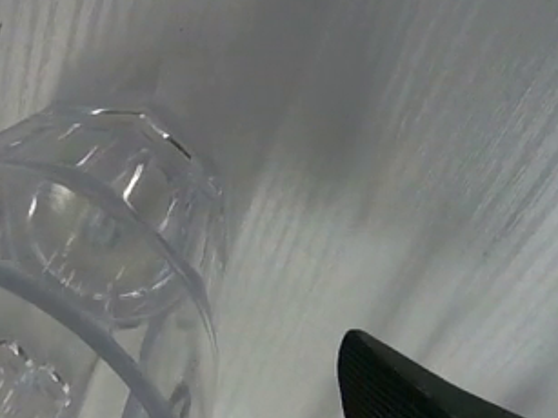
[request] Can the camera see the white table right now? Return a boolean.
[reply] true
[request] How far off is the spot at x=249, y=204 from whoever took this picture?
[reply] Estimated at 0.176 meters.
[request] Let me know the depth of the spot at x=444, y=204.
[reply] Roughly 0.171 meters.
